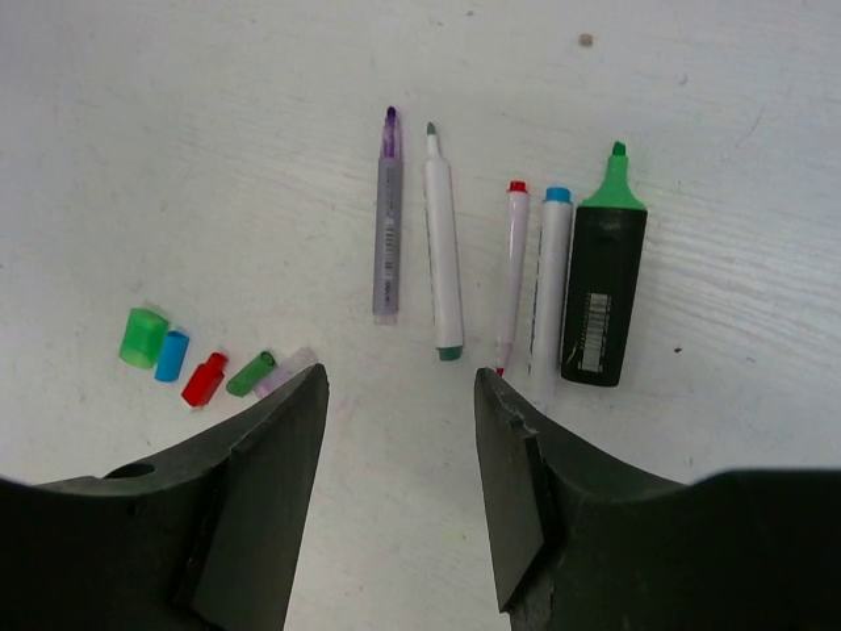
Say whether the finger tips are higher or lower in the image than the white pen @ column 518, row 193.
lower

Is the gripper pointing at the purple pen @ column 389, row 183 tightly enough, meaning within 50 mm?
yes

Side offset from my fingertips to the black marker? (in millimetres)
81 mm right

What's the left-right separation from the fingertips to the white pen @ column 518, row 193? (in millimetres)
48 mm right

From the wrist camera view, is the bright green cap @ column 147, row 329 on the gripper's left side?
yes

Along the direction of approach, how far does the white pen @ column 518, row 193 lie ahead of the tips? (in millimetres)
106 mm

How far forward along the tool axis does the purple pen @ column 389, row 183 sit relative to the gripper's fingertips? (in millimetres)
127 mm

